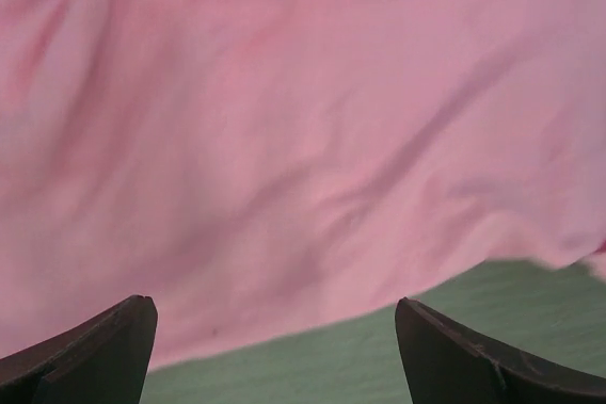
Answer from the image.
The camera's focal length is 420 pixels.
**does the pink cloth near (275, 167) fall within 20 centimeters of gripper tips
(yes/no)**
yes

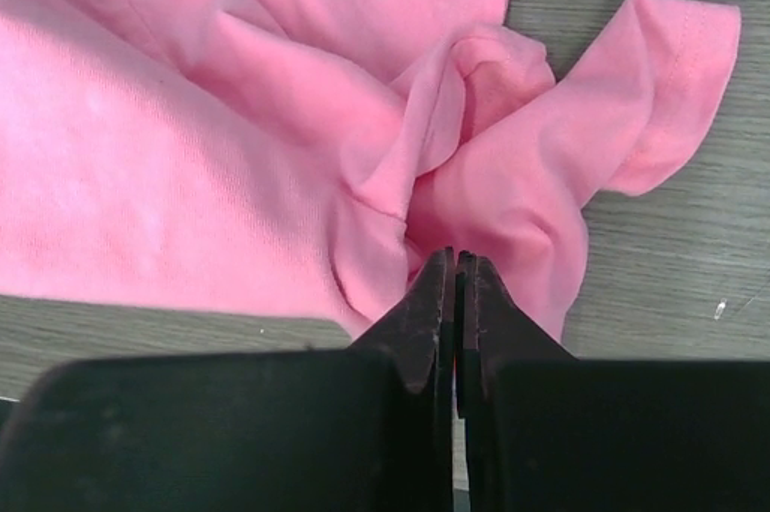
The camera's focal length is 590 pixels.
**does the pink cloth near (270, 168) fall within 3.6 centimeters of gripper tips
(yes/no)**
no

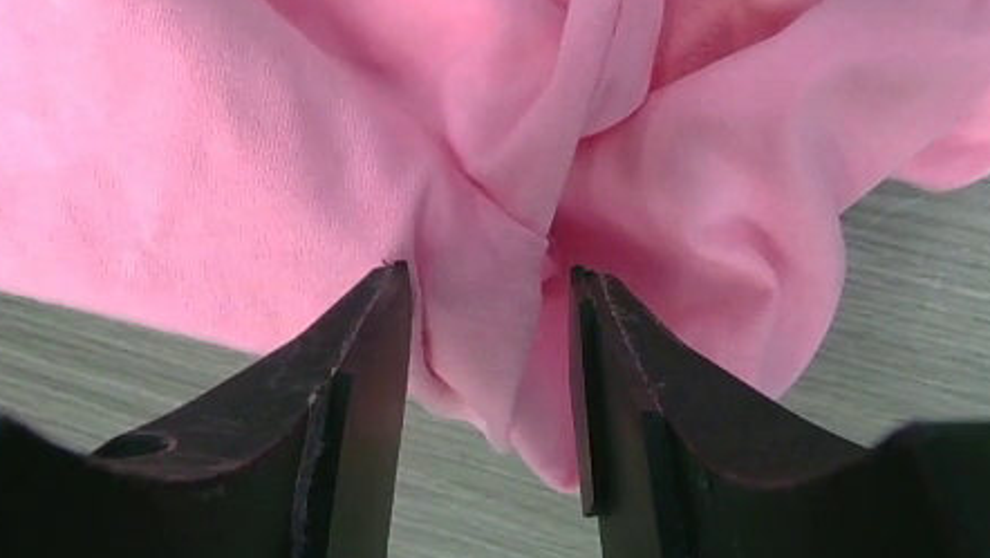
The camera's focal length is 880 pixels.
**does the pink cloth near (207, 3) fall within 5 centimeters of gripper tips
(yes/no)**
no

